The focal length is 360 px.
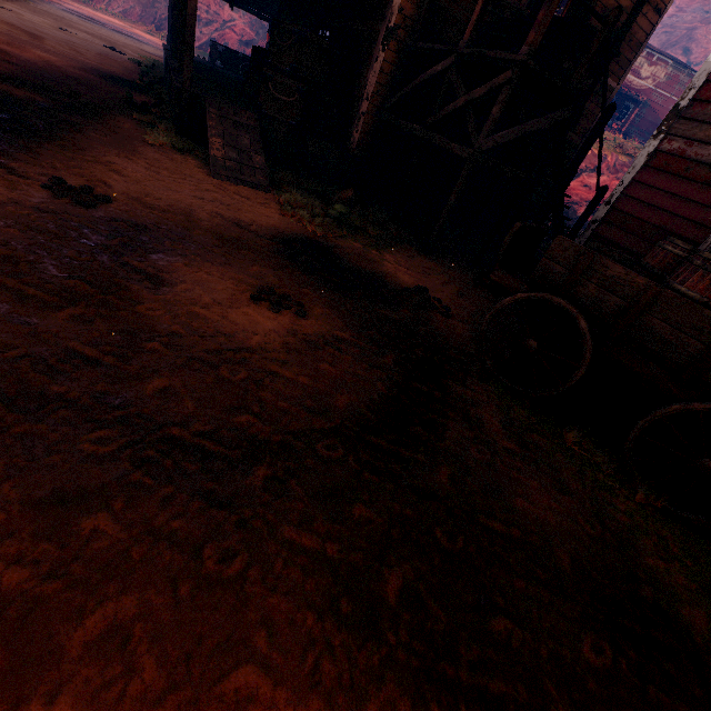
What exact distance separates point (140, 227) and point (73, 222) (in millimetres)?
621

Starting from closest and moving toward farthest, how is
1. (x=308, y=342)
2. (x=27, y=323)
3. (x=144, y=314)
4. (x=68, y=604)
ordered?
(x=68, y=604)
(x=27, y=323)
(x=144, y=314)
(x=308, y=342)

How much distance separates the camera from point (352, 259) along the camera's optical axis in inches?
227

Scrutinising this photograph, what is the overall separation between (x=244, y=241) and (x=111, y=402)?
10.5 feet

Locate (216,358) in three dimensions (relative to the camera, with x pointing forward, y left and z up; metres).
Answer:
(2.89, 1.13, -0.02)

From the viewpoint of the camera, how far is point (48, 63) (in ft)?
29.9

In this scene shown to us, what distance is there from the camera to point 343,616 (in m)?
1.77

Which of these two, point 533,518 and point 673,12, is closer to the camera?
point 533,518

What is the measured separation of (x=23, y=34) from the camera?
1114 centimetres

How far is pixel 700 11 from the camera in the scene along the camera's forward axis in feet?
186

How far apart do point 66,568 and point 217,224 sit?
4445mm

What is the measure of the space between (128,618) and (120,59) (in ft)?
65.9

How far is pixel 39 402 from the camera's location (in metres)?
2.09

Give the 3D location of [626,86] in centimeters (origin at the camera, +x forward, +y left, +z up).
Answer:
(3359, -2556, 2546)

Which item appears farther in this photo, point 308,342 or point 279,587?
point 308,342

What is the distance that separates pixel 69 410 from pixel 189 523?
1028 mm

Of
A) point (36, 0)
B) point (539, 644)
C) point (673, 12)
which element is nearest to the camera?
point (539, 644)

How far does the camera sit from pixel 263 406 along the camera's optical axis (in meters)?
2.68

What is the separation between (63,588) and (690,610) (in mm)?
3881

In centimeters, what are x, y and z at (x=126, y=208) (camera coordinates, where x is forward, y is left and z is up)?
(438, 283, 181)

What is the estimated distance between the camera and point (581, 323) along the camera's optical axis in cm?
352

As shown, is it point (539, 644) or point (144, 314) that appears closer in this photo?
point (539, 644)

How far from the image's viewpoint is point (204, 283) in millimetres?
3707
